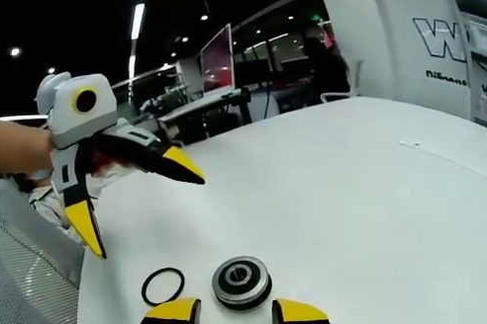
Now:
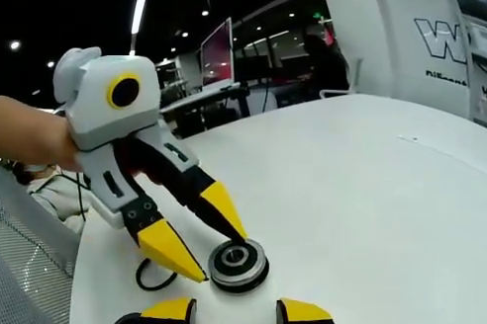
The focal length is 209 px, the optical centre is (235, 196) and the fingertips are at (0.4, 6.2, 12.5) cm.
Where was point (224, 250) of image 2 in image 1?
[227, 268]
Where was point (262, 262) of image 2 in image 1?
[265, 280]
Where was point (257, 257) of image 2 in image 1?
[260, 275]
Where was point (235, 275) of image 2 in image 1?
[238, 293]
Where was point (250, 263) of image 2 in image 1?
[254, 282]
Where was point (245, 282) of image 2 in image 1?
[248, 300]
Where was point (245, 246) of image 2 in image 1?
[248, 264]
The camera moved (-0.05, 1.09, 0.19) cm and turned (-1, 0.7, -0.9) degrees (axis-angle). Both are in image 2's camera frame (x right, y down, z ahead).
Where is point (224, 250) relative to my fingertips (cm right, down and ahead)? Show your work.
In image 1: (227, 268)
Lens distortion: too large to triangulate
Depth by eye: about 15.2 cm
Right of the camera = (x - centre x) * depth / focal length = (224 - 235) * 15.2 / 209 = -0.8 cm
Down from the camera = (y - centre y) * depth / focal length = (250 - 196) * 15.2 / 209 = 3.9 cm
From the fingertips = (right, down, depth) - fingertips = (-0.8, 3.9, 15.2) - (0.4, 6.2, 12.5) = (-1.2, -2.3, 2.7) cm
Between the fingers? no
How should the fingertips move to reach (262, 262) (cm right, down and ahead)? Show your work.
In image 1: (265, 280)
Lens distortion: too large to triangulate
Depth by eye: about 13.7 cm
Right of the camera: about 1.9 cm
Down from the camera: about 4.5 cm
From the fingertips = (right, down, depth) - fingertips = (1.9, 4.5, 13.7) - (0.4, 6.2, 12.5) = (1.5, -1.7, 1.2) cm
Between the fingers? maybe
